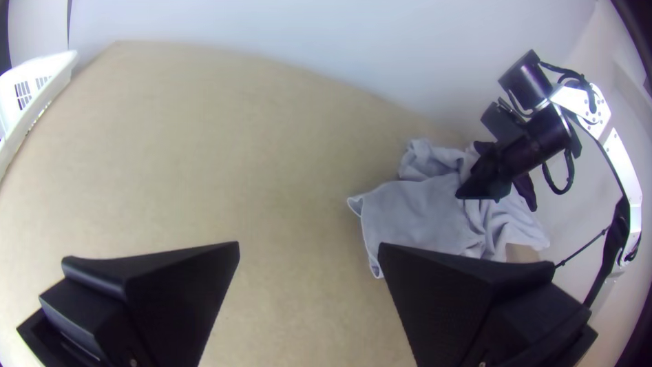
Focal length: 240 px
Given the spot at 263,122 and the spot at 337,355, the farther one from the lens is the spot at 263,122.
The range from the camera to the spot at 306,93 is 386 mm.
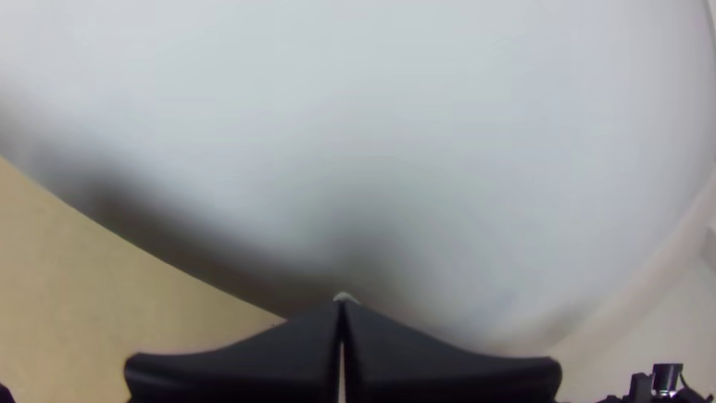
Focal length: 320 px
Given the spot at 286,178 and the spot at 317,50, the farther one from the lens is the spot at 286,178.
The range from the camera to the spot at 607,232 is 641 mm.
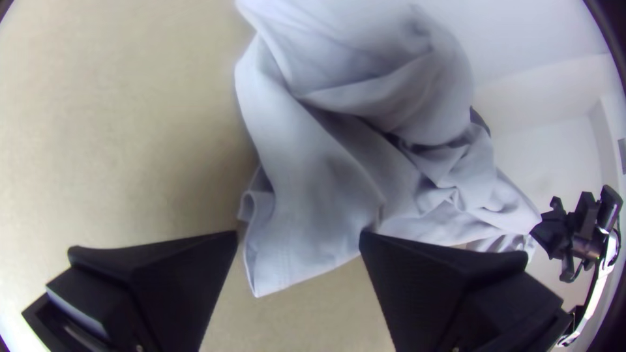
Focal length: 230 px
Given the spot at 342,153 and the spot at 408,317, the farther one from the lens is the spot at 342,153.
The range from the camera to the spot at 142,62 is 93 mm.
